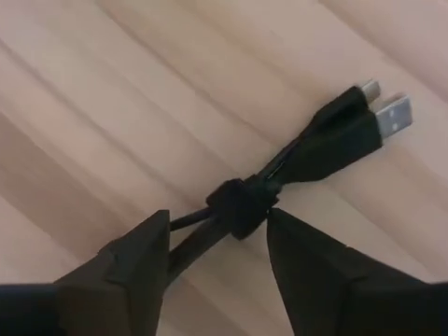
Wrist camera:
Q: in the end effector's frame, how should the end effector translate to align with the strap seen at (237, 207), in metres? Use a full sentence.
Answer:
For a straight-on approach to the strap seen at (237, 207), shift the end effector 0.005 m right and 0.005 m up.
